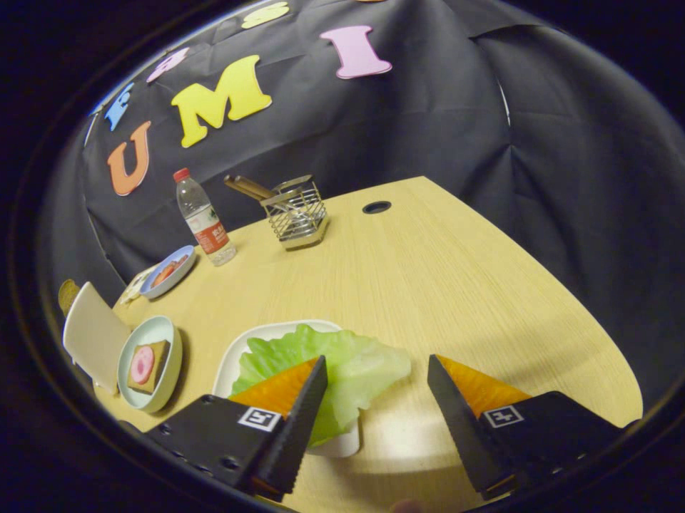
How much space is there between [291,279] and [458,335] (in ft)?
0.744

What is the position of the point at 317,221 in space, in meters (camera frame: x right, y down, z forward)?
(-0.044, -0.071, 0.400)

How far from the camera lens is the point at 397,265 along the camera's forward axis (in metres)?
0.270

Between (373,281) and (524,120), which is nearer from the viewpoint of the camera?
(373,281)

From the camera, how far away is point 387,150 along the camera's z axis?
630 mm

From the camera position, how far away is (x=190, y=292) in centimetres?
38.1

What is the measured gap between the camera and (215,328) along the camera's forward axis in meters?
0.262

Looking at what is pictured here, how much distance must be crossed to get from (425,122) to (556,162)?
41.8cm

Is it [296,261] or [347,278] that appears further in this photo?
[296,261]

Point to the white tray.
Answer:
(236,355)

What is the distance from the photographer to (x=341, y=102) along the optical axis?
0.533m

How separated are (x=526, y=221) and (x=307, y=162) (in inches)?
29.08

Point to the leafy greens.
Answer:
(337,359)

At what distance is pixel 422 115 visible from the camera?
21.59 inches

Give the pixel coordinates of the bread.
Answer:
(150, 365)

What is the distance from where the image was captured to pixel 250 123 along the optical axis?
55.5cm

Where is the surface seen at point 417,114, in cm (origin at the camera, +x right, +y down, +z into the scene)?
(20.6, -51.0, 54.9)

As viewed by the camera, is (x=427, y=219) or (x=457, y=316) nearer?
(x=457, y=316)

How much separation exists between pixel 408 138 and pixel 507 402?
29.43 inches

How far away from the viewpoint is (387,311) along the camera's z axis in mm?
210
